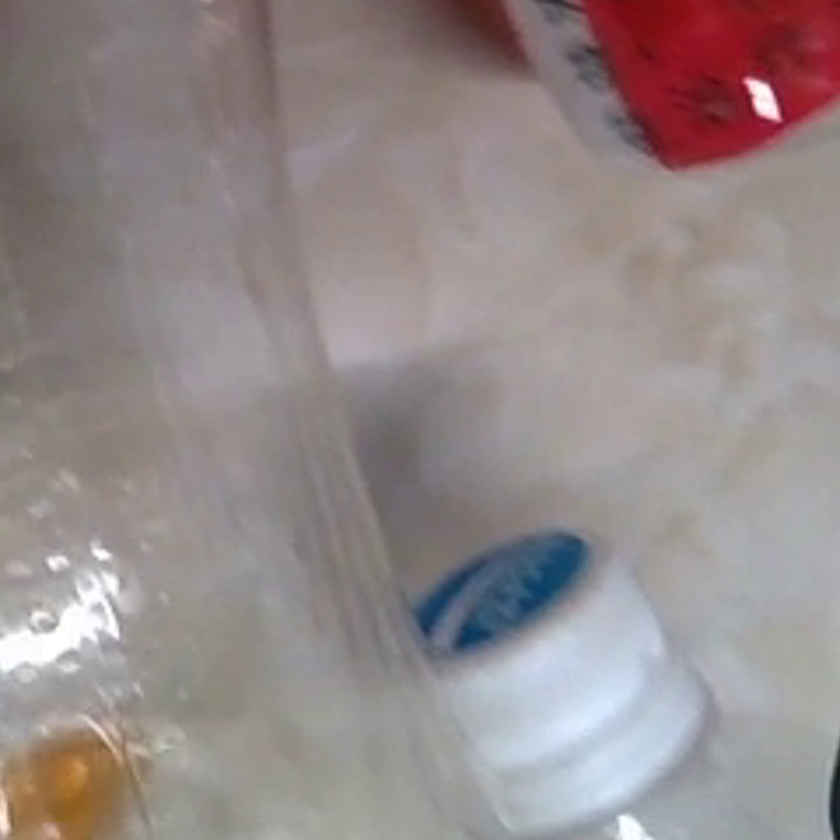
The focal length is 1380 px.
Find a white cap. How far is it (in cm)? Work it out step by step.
Location: (575, 698)
Edge pixels: (501, 548), (627, 802)
Apparent size = sqrt((627 - 501)**2 + (802 - 548)**2) = 284 px
Real size ~ 3.1 cm
Depth = focal length * real size / apparent size = 1380 * 3.1 / 284 = 15.1 cm
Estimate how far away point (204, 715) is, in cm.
16.5
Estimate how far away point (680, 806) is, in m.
0.20
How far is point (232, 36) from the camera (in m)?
0.17
